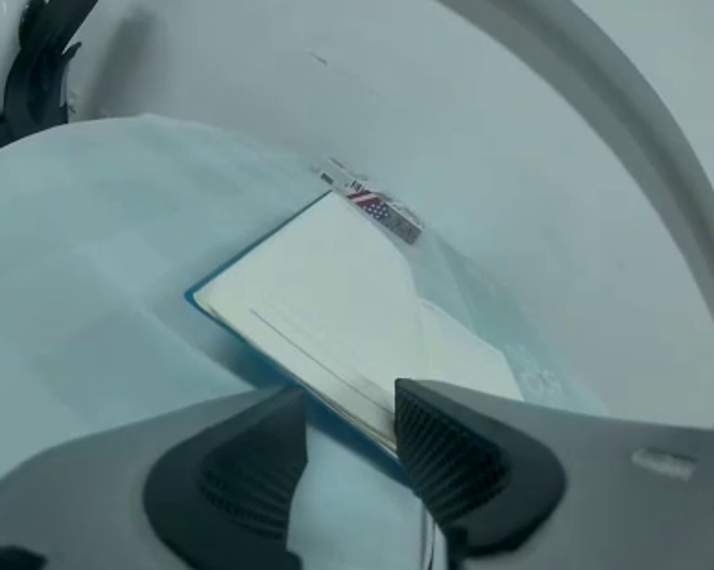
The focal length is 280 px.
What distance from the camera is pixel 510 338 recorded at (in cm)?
44.0

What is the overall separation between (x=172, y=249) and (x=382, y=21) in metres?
0.861

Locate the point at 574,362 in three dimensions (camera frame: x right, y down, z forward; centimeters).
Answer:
(88.4, 33.3, 98.2)

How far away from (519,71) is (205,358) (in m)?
0.966

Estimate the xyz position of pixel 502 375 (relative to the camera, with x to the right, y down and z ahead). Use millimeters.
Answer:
(161, 102, 289)

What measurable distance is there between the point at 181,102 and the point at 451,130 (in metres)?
0.896

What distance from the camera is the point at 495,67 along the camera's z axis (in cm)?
60.8

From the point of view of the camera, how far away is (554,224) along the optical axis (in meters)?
0.774

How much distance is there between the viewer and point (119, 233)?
0.136 metres

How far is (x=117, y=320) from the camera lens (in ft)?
0.343

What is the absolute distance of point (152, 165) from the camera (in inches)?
8.14

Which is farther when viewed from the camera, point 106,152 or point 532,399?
point 532,399

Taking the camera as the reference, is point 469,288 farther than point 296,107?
No

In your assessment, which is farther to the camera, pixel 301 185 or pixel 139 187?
pixel 301 185

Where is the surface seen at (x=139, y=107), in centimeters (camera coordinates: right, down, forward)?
(-81.6, -65.1, 74.0)

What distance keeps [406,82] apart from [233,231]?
28.77 inches

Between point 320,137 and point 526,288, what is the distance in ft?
2.720

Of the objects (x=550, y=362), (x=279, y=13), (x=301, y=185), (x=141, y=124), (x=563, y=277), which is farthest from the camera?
(x=563, y=277)

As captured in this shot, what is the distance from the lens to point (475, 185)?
2.493 ft

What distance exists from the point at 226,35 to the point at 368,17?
45.9cm

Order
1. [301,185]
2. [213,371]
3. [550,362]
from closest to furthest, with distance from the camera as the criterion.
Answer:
1. [213,371]
2. [301,185]
3. [550,362]

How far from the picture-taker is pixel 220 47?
64.0 centimetres

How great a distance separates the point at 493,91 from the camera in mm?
639
